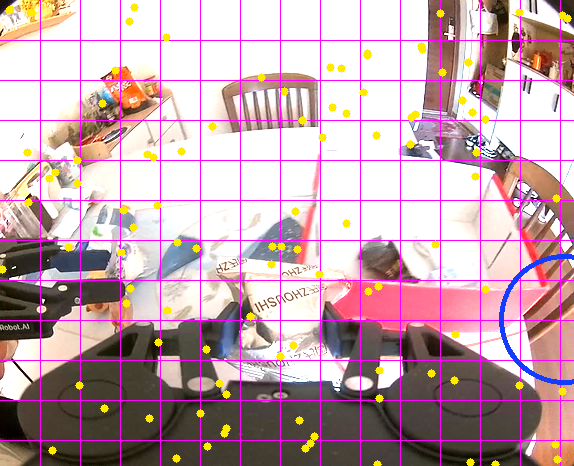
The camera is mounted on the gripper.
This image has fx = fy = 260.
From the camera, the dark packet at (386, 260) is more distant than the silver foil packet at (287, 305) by 179 mm.
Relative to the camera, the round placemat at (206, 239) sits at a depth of 431 mm.
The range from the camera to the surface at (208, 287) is 367 mm.
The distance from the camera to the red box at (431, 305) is 225 mm.
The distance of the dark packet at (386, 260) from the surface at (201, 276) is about 256 mm.
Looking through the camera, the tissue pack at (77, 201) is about 504 mm away.
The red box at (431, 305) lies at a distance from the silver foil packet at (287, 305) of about 173 mm.
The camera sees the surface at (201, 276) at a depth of 380 mm.
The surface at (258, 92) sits 1156 mm from the camera.
